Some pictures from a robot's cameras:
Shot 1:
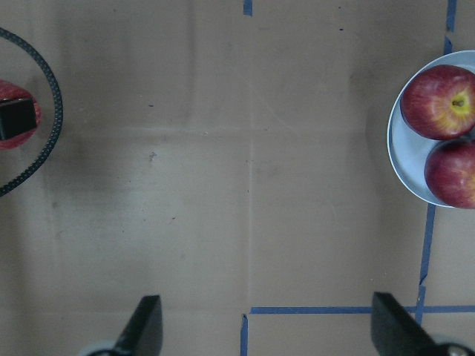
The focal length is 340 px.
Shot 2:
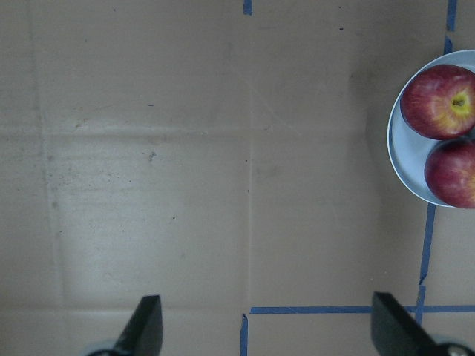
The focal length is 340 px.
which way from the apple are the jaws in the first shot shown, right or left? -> left
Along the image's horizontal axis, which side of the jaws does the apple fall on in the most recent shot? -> right
